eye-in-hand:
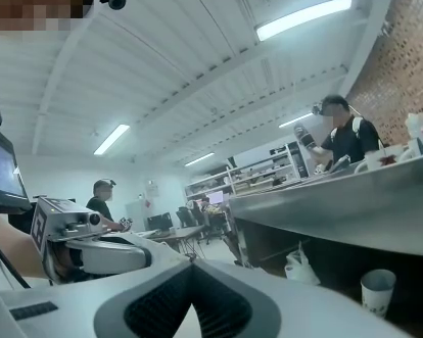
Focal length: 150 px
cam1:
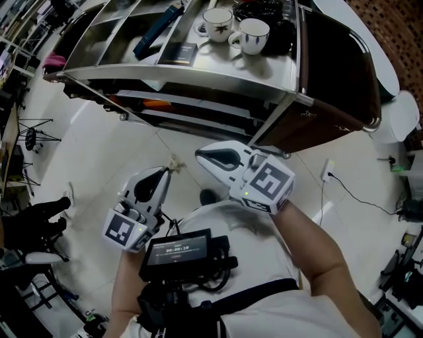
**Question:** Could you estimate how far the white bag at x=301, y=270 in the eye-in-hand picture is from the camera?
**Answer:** That's 1.2 feet.

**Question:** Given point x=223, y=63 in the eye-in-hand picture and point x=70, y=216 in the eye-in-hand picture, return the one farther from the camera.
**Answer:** Point x=223, y=63 in the eye-in-hand picture, by depth.

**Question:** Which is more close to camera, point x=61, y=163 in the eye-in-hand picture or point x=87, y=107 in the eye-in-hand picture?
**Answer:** Pretty sure it's point x=87, y=107 in the eye-in-hand picture.

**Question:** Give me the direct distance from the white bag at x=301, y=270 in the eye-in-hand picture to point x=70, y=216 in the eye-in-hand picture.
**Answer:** Approximately 1.8 feet.

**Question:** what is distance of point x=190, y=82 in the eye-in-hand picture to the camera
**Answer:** That's 7.2 feet.

